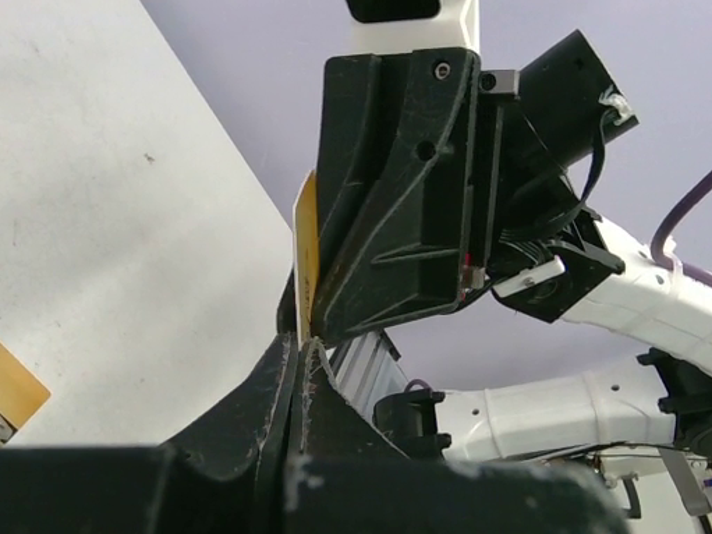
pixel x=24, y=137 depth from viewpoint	443 mm
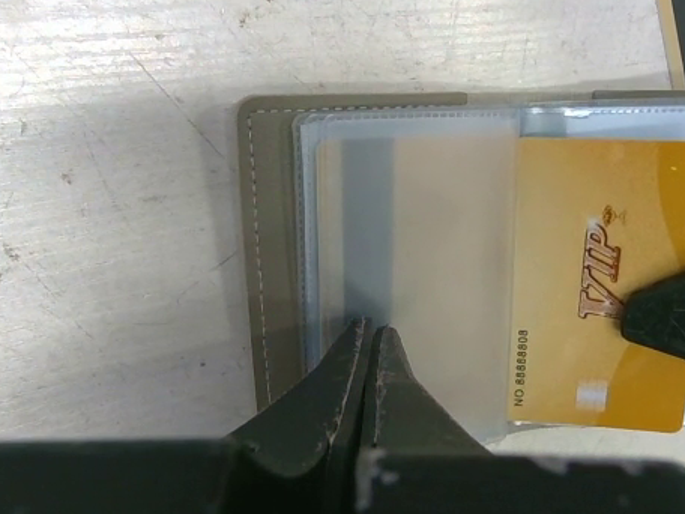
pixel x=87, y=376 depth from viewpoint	138 mm
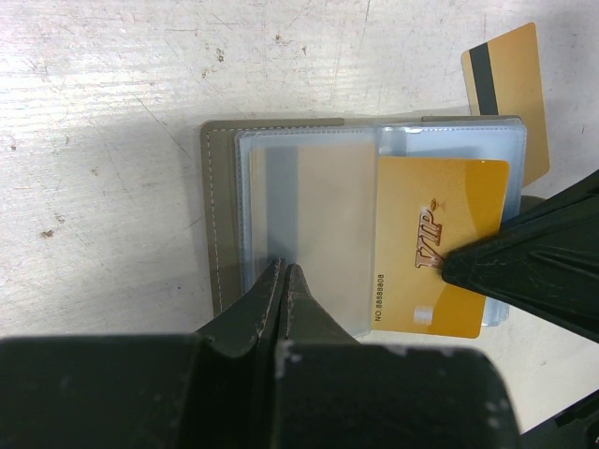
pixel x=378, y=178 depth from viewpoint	151 mm
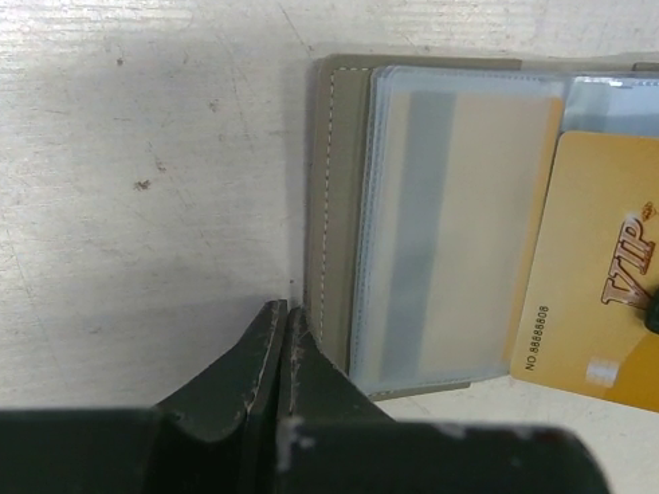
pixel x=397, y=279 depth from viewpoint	151 mm
